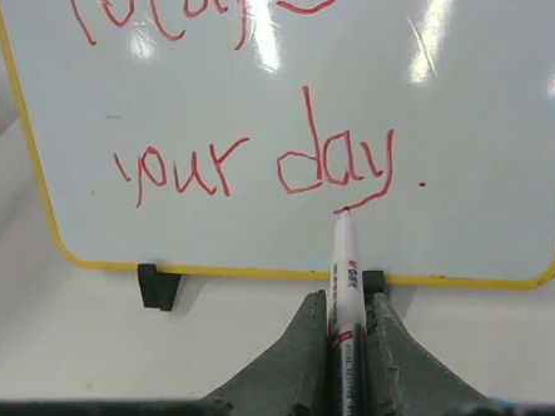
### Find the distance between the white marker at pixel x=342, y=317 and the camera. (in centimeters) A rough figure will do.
13

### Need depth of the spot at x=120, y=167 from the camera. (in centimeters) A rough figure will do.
37

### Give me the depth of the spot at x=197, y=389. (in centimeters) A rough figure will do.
35

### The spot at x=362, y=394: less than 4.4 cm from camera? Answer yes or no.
No

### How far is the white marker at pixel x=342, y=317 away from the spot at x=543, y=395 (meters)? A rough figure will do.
0.22

